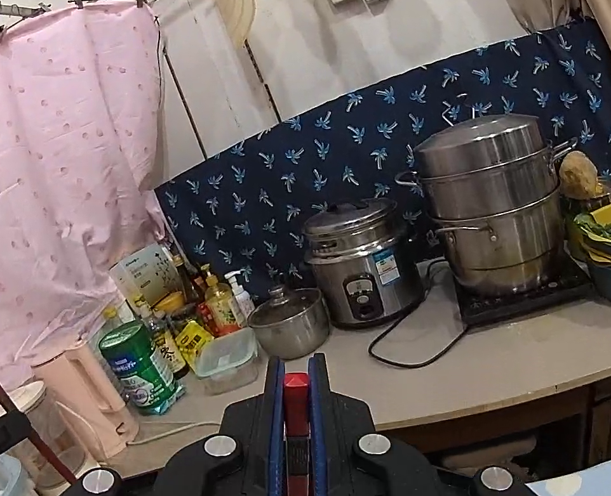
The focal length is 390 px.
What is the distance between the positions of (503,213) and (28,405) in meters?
0.867

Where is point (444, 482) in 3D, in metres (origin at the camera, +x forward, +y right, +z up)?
(0.069, 0.030, -0.049)

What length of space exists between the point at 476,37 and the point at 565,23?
279 mm

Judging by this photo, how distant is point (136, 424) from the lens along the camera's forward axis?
735 mm

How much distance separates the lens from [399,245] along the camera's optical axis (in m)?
0.851

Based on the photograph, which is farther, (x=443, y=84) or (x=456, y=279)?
(x=443, y=84)

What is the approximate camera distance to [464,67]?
34.76 inches

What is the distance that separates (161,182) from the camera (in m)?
1.282

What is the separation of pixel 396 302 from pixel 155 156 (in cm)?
91.4

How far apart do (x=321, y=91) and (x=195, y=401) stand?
36.14 inches

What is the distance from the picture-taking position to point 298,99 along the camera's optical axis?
113.7 centimetres

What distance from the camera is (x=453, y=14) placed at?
3.101ft

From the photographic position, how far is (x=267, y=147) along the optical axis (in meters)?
1.091

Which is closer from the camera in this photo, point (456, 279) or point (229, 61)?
point (456, 279)

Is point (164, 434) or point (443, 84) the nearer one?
point (164, 434)

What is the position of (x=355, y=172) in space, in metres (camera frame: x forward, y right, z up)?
(1.051, 0.135, 0.204)

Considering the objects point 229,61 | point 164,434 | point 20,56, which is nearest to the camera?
point 164,434

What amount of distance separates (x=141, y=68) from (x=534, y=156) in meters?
1.145

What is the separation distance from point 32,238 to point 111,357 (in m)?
0.343

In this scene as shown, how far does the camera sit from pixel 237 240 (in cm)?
124.7

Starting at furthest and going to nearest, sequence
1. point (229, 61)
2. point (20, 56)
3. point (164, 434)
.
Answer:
1. point (229, 61)
2. point (20, 56)
3. point (164, 434)

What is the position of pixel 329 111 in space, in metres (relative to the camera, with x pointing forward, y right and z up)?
(1.011, 0.066, 0.367)

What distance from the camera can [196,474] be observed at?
0.064m
